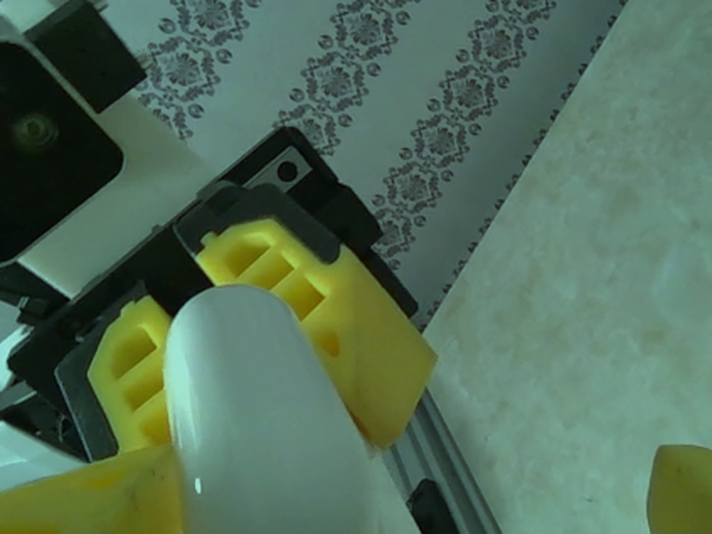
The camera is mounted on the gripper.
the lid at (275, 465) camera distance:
3 inches
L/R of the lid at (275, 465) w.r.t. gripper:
left
